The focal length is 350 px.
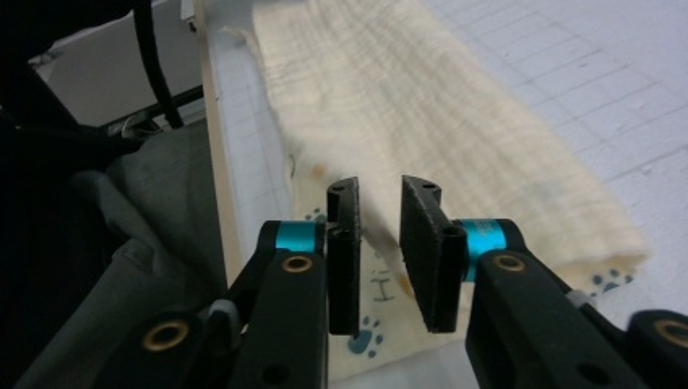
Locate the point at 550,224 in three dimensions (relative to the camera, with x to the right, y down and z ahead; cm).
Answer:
(9.1, 1.3, 15.4)

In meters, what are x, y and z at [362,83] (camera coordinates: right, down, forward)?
(0.013, -0.078, 0.247)

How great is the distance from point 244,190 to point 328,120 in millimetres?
70

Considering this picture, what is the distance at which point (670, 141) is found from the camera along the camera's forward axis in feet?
0.539

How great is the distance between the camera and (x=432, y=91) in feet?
0.726

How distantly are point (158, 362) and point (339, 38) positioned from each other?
0.287 m

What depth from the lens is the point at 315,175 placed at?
203 mm

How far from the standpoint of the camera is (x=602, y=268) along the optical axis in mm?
139

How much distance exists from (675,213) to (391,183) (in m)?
0.121

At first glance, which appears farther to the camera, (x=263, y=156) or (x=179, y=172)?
(x=179, y=172)

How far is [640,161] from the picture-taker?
162mm

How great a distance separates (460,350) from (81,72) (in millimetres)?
2339

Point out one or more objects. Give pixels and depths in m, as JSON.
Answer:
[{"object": "cream cloth", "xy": [390, 286], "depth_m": 0.155}]

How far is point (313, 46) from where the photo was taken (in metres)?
0.293

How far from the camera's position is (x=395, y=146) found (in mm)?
205

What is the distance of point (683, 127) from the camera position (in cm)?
16.7

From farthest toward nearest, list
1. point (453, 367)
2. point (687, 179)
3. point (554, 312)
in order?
point (687, 179), point (453, 367), point (554, 312)

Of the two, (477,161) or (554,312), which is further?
(477,161)
